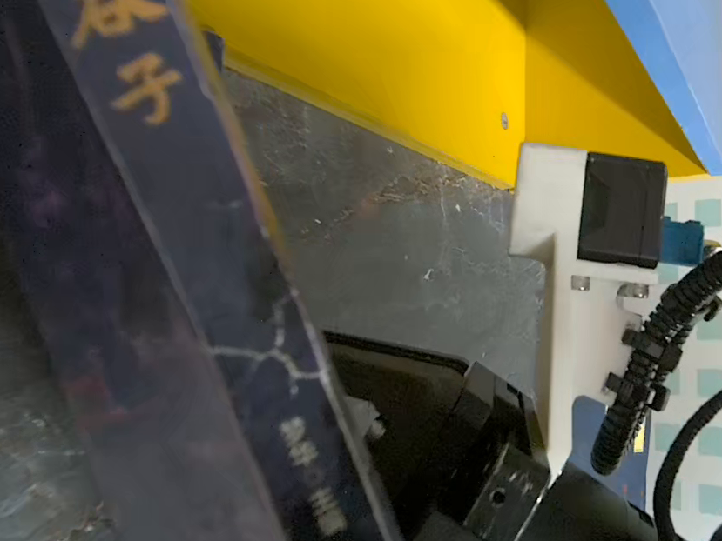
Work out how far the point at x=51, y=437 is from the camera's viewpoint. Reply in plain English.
I'd estimate 18.1 centimeters.

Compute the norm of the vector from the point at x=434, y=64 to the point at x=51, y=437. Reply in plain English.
Close to 21.5 centimeters.

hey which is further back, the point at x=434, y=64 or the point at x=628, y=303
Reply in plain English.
I'd go with the point at x=434, y=64.

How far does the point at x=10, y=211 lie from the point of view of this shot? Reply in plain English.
16.8 centimeters from the camera.

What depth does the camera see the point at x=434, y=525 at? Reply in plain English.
13.5 centimeters from the camera.

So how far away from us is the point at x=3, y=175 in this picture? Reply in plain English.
The camera is 16.4 centimeters from the point at x=3, y=175.

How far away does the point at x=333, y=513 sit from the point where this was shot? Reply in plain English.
Estimated at 9.3 centimeters.

